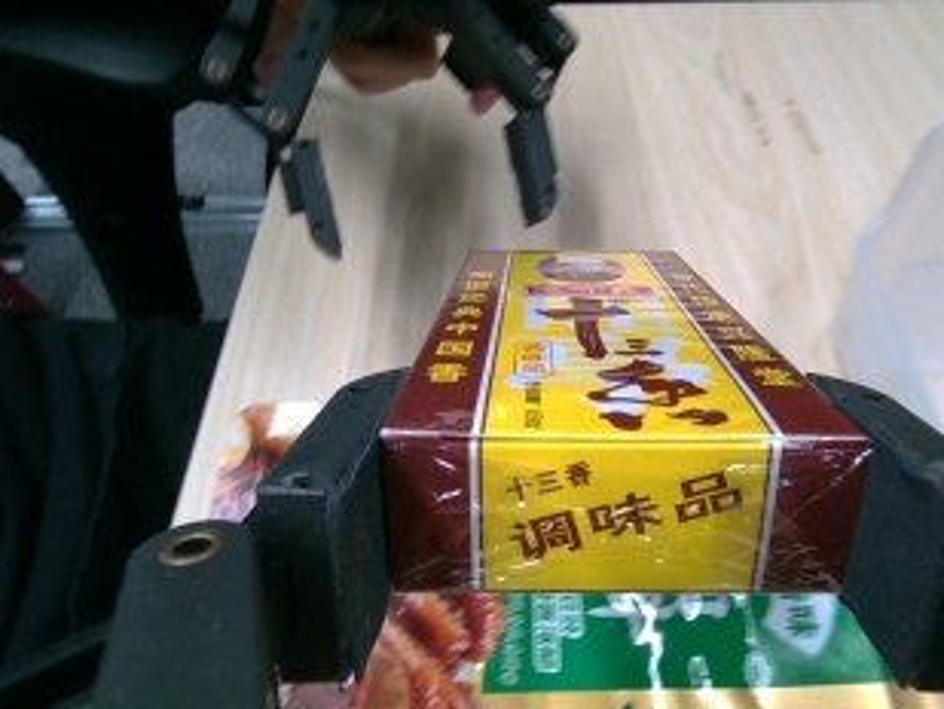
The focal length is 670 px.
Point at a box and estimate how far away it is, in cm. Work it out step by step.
Pixel: (618, 450)
Edges: (389, 420), (844, 420)
Apparent size = 844 − 389 = 455 px
Physical size ≈ 5.6 cm
Depth = focal length × physical size ÷ apparent size = 670 × 5.6 ÷ 455 = 8.2 cm
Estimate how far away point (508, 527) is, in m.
0.081
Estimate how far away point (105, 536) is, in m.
0.267
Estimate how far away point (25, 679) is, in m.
0.062
